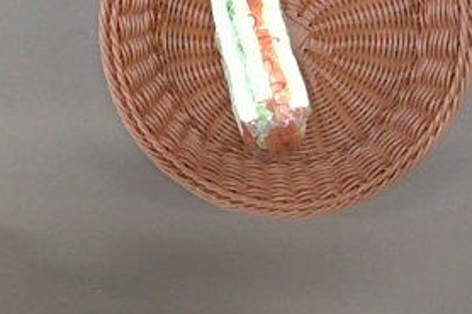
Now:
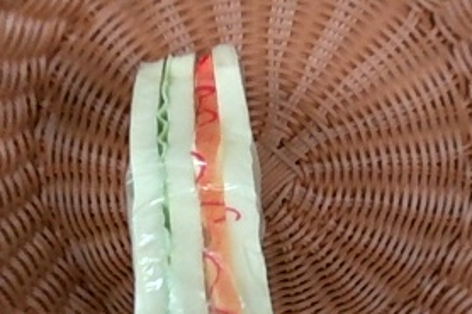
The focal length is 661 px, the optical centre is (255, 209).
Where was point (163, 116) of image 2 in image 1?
[229, 2]
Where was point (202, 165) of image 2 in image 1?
[255, 19]
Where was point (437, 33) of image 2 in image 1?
out of view
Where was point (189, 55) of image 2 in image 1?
out of view
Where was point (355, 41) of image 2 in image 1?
out of view
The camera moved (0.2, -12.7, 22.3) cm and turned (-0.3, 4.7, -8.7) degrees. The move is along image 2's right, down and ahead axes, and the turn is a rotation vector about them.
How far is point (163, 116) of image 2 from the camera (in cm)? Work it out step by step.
In image 1: (229, 2)
Lens distortion: small
Corrected for the turn = (229, 2) rotated by (0.3, -4.7, 8.7) degrees = (207, -8)
Shift in y = -8 − 116 = -124 px
Pixels from centre = -8 − 209 = -217 px
Depth = (focal length × move down − pixels from centre × move ahead) / shift = (661 × (-12.7) − (-217) × 22.3) / (-124) = (-8394.7 − (-4839.1)) / (-124) = -3555.6 / (-124) = 28.7 cm
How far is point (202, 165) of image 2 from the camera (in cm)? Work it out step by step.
In image 1: (255, 19)
Lens distortion: small
Corrected for the turn = (255, 19) rotated by (0.3, -4.7, 8.7) degrees = (230, 13)
Shift in y = 13 − 165 = -152 px
Pixels from centre = 13 − 209 = -196 px
Depth = (focal length × move down − pixels from centre × move ahead) / shift = (661 × (-12.7) − (-196) × 22.3) / (-152) = (-8394.7 − (-4370.8)) / (-152) = -4023.9 / (-152) = 26.5 cm
